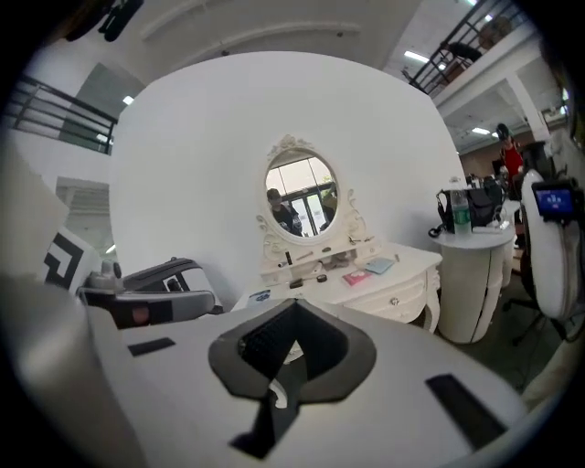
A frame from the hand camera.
Q1. From point (263, 150), how far is point (387, 306)?
A) 1036 mm
B) 1999 mm
A1. A)

Q2. Give me the range from the camera to point (387, 306).
A) 752 mm
B) 453 mm
A2. B)

Q3. What distance separates point (386, 235) from the camera?
A) 816 mm
B) 1603 mm
C) 212 mm
D) 416 mm
A3. A)

Q4. At what distance from the camera does point (396, 304) appear?
A) 936 mm
B) 212 mm
C) 101 mm
D) 446 mm
A4. D)

Q5. Please determine how far apart point (300, 275) and point (278, 229) are.
A) 135 mm
B) 647 mm
C) 295 mm
D) 62 mm
A5. C)

Q6. Q: distance between point (386, 235) and point (176, 154)?
A) 635 mm
B) 1008 mm
C) 1599 mm
A6. C)

